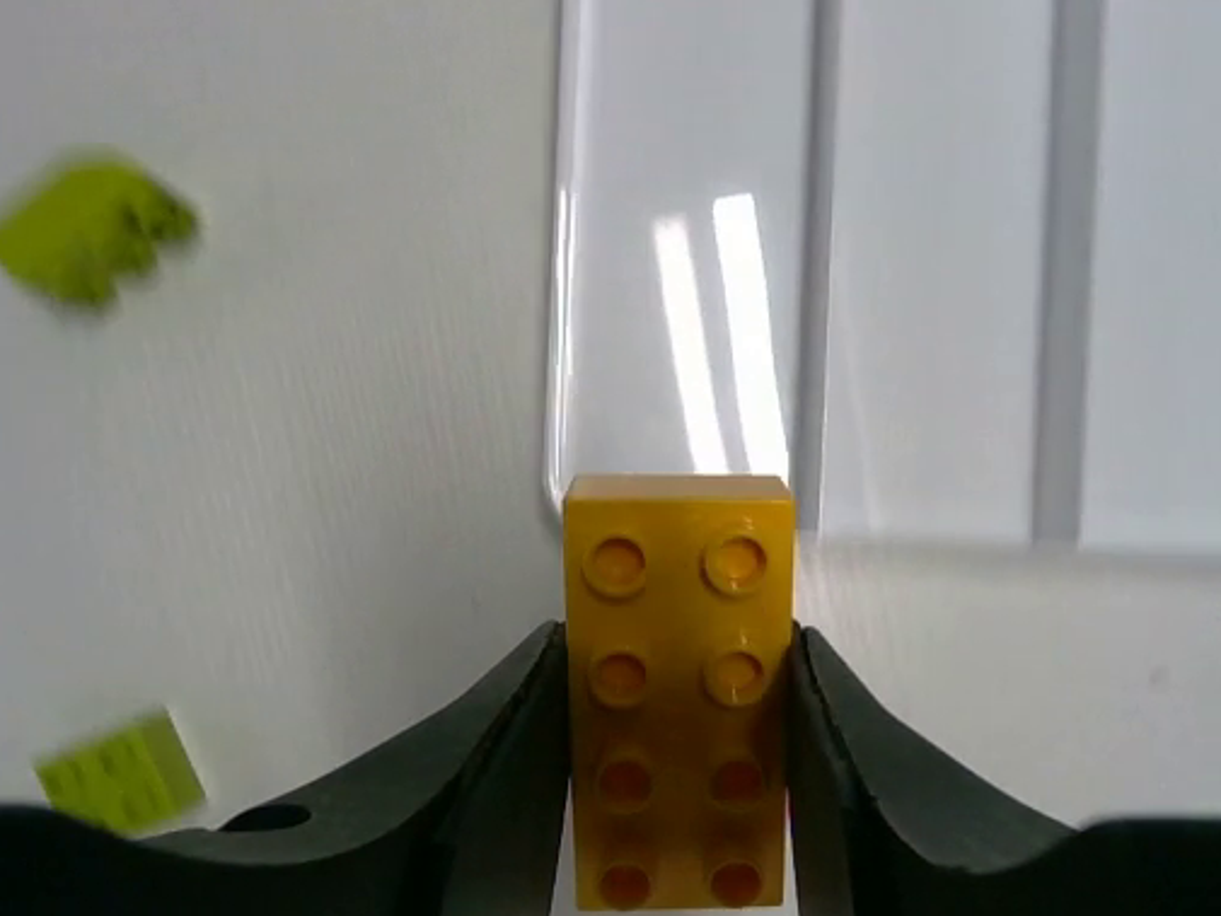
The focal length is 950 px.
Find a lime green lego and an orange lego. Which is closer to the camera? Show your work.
Lime green lego: pixel (90, 225), depth: about 25.9 cm
Orange lego: pixel (678, 564), depth: about 13.1 cm
Compare the depths: 13.1 < 25.9
Answer: orange lego
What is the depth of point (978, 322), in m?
0.311
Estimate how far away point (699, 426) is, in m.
0.305
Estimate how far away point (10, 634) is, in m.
0.290
